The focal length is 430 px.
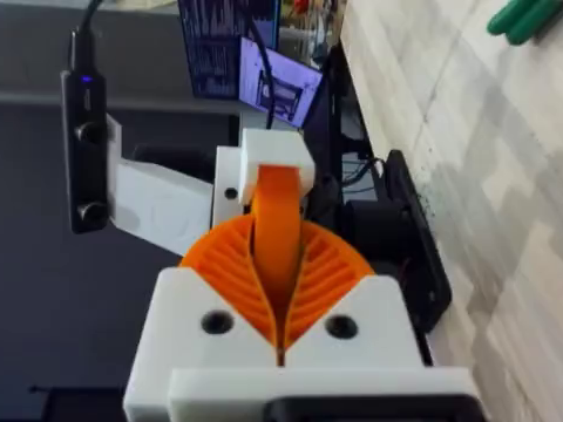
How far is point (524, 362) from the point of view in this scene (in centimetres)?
26.6

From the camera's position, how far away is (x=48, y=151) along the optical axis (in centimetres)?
282.3

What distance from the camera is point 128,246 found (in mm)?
2479

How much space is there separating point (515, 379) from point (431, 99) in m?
0.256

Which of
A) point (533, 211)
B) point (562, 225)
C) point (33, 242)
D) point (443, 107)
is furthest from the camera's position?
point (33, 242)

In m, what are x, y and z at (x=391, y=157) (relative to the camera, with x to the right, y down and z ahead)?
(0.125, -0.061, 0.491)

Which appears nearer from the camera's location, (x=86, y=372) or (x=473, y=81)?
(x=473, y=81)

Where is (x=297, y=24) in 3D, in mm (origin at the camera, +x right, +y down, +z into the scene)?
(67, -803, 1827)

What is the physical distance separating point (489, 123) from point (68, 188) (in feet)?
1.035

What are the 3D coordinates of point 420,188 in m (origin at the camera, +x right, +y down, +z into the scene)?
(0.139, -0.023, 0.433)

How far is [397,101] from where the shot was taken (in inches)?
19.99

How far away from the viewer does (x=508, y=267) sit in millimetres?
287

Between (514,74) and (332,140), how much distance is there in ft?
1.928

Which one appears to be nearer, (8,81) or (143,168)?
(143,168)

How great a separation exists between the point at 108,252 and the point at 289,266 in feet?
8.224

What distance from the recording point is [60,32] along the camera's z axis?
9.029 feet

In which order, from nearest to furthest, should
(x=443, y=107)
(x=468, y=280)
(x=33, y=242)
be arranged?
(x=468, y=280)
(x=443, y=107)
(x=33, y=242)

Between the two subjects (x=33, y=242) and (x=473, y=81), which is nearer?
(x=473, y=81)

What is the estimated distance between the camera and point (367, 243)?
0.418m

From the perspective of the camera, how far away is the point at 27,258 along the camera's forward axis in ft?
7.775

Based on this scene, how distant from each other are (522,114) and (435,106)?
13.1 cm

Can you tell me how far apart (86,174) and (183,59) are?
2875 mm

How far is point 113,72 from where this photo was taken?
2.955 meters
